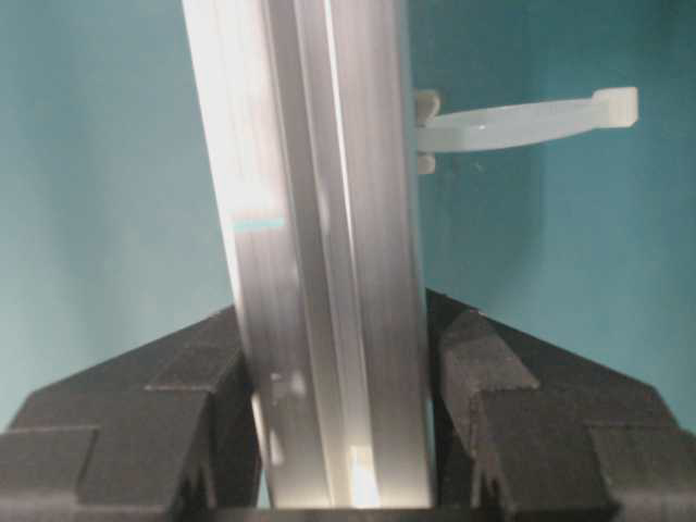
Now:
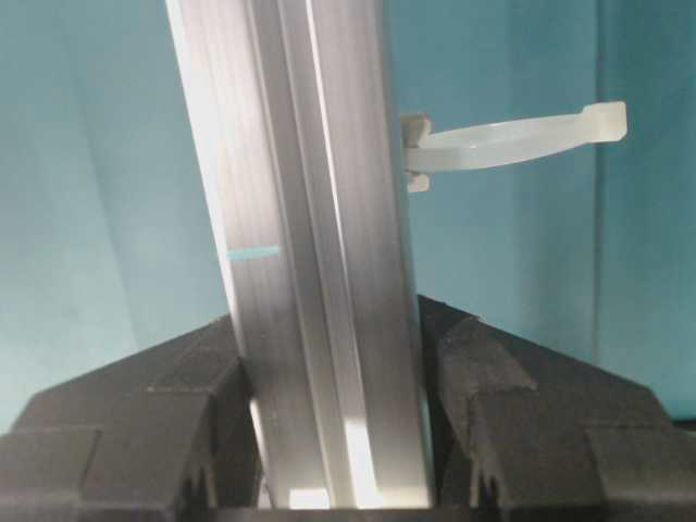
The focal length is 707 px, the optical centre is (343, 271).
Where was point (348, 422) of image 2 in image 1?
moved
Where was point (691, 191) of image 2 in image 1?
out of view
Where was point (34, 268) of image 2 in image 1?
out of view
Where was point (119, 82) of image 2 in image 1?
out of view
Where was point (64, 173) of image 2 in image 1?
out of view
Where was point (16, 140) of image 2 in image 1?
out of view
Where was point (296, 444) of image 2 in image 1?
moved
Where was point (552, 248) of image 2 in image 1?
out of view
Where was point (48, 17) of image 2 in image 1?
out of view
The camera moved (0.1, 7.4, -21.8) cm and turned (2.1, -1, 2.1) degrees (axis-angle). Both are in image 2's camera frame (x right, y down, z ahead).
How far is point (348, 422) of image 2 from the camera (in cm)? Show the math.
Same point in image 1: it moved, so can't triangulate
Depth: about 11.3 cm
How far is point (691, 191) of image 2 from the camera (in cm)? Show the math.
Same point in image 1: out of view, so can't triangulate
Depth: about 44.1 cm
